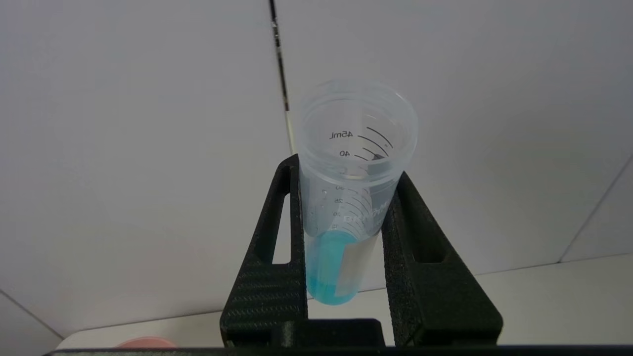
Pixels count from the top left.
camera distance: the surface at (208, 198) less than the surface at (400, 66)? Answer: No
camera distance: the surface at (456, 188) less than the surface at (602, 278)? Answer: Yes
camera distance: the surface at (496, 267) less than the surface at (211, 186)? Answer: No
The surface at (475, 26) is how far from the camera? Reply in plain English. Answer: 0.265 m.
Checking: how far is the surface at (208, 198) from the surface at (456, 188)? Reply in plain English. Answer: Straight line: 0.290 m.
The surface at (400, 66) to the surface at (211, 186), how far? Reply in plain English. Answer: Looks like 0.223 m.
